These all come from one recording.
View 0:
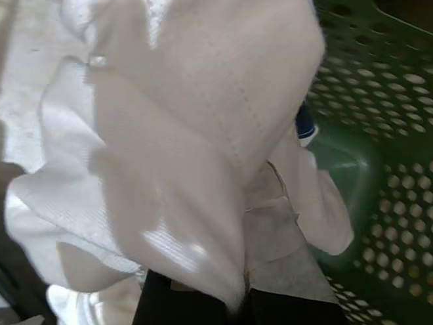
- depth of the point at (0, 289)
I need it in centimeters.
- 35.7cm
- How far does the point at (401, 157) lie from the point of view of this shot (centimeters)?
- 60.2cm
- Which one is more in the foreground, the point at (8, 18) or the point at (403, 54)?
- the point at (403, 54)
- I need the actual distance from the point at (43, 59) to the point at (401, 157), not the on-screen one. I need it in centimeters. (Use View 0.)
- 51.3cm
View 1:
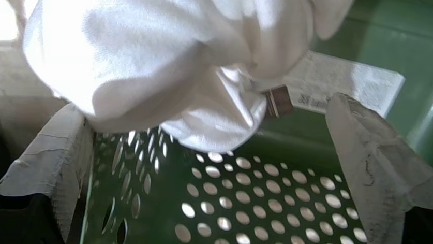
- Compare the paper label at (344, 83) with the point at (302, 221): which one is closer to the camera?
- the point at (302, 221)
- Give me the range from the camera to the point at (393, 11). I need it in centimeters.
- 37.7cm
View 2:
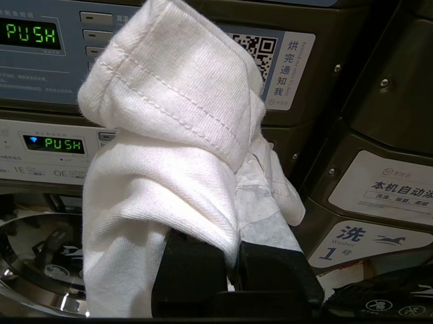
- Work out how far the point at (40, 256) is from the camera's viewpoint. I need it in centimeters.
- 57.1cm
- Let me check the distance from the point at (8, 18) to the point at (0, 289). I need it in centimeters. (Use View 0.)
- 40.2cm
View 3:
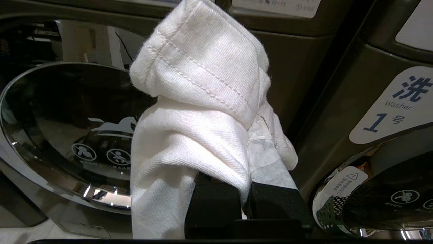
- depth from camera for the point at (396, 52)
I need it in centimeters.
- 26.8cm
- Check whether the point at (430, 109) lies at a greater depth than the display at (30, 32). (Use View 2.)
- yes
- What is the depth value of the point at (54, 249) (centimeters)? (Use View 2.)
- 55.3cm
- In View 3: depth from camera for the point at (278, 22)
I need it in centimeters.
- 25.9cm
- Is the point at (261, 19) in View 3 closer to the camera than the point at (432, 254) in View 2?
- yes
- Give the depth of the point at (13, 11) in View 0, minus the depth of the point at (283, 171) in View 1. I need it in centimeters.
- 17.6cm
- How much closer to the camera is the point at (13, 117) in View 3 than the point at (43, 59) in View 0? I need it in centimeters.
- 19.3cm
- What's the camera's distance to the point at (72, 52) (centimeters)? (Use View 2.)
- 25.8cm
